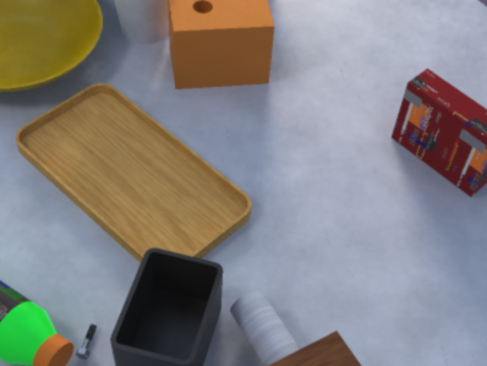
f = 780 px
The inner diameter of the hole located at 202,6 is 2 cm.
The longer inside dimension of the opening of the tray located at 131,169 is 21 cm.
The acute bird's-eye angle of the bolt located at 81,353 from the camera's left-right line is 77°.
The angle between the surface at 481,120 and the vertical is 90°.
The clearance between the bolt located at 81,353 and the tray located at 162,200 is 7 cm.
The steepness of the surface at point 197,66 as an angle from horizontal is 90°.
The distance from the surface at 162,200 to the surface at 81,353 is 17 cm.
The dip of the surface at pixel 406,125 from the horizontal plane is 90°.
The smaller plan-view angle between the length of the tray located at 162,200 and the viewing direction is 49°.
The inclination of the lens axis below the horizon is 51°.
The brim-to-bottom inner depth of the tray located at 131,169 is 1 cm.
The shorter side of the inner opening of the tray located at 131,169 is 11 cm.
